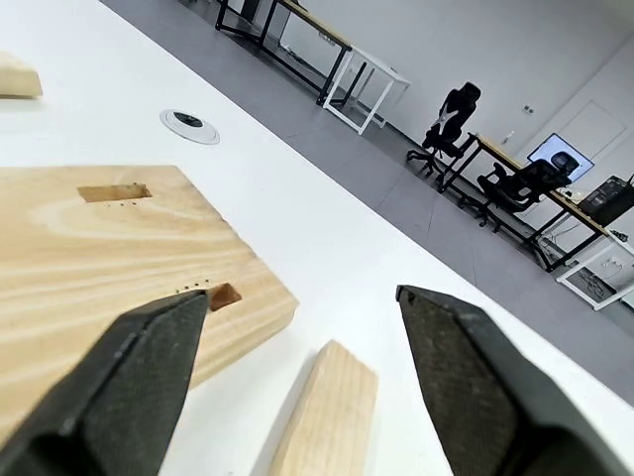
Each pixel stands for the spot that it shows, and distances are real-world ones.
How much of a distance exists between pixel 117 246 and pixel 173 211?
0.042 metres

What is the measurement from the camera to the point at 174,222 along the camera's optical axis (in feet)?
0.568

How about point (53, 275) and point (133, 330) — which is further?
point (53, 275)

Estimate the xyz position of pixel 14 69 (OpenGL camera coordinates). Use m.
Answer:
(-0.216, 0.137, -0.209)

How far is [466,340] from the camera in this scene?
0.206 ft

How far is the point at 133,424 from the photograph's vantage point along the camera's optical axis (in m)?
0.061

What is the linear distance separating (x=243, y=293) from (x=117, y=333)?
0.324 ft

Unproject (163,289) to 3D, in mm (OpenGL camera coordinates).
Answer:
(-71, -14, -142)

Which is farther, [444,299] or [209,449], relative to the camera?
[209,449]

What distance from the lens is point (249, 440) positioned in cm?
14.1

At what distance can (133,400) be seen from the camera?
61 mm

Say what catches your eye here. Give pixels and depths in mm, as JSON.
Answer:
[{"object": "board", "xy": [90, 249], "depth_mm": 137}]

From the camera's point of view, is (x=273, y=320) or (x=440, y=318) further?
(x=273, y=320)

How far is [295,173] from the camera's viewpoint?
35.6cm

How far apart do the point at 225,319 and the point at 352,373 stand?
7.7 centimetres

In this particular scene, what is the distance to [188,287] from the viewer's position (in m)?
0.149

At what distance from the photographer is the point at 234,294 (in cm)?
16.2

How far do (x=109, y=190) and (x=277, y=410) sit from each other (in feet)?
0.497
